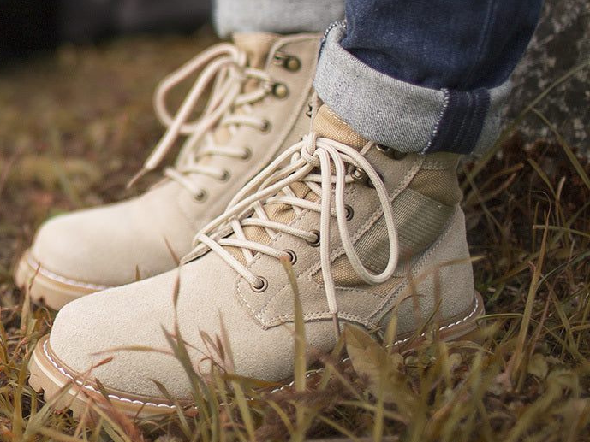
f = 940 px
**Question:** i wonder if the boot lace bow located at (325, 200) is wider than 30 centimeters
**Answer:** No

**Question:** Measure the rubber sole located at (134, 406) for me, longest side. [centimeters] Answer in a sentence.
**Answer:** It's about 26.5 centimeters long.

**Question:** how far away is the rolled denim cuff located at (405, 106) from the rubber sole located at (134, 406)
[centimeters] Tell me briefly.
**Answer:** Best guess: 23.8 centimeters.

